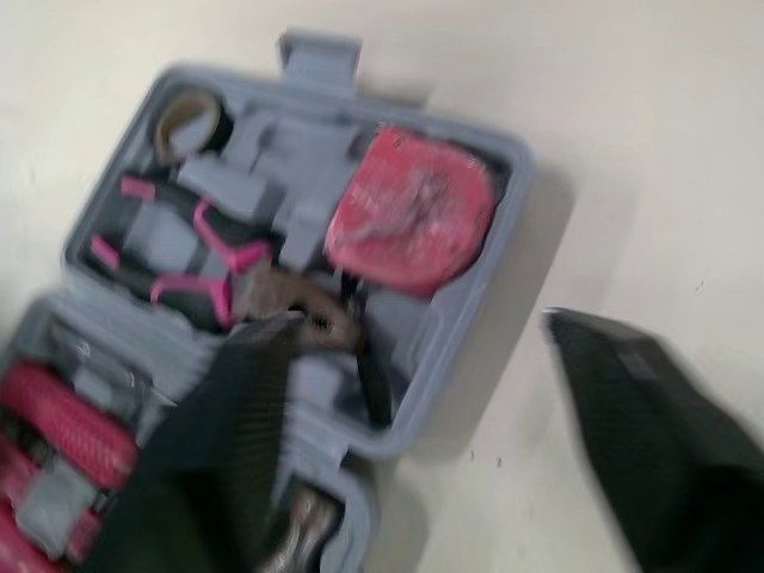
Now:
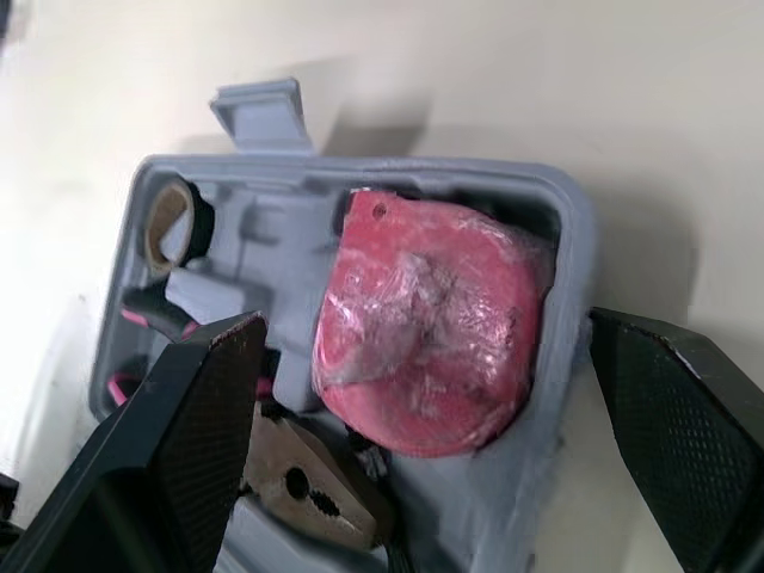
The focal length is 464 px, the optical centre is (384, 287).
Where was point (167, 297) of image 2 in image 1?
[179, 178]
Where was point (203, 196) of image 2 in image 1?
[230, 106]
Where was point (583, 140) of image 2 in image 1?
[528, 131]
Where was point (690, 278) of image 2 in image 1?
[569, 211]
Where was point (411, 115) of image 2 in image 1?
[422, 91]
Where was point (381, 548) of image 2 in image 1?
[354, 356]
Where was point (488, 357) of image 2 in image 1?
[462, 230]
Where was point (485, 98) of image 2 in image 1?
[474, 94]
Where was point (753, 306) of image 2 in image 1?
[596, 226]
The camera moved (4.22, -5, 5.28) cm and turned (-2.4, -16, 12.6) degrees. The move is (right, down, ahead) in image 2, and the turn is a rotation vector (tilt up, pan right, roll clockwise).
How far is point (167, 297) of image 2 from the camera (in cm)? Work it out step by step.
Same point in image 1: (179, 178)
Lens distortion: small
Without the rotation = (179, 178) rotated by (2.4, 16, -12.6) degrees = (299, 198)
Shift in x = 299 - 167 = 132 px
Pixels from centre = 299 - 384 = -85 px
Depth = (focal length * move right - pixels from centre * move ahead) / shift = (464 * 4.22 - (-85) * 5.28) / 132 = (1958.08 - (-448.8)) / 132 = 2406.88 / 132 = 18.2 cm
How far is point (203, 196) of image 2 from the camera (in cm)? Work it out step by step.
Same point in image 1: (230, 106)
Lens distortion: small
Without the rotation = (230, 106) rotated by (2.4, 16, -12.6) degrees = (327, 118)
Shift in x = 327 - 203 = 124 px
Pixels from centre = 327 - 384 = -57 px
Depth = (focal length * move right - pixels from centre * move ahead) / shift = (464 * 4.22 - (-57) * 5.28) / 124 = (1958.08 - (-300.96)) / 124 = 2259.04 / 124 = 18.2 cm
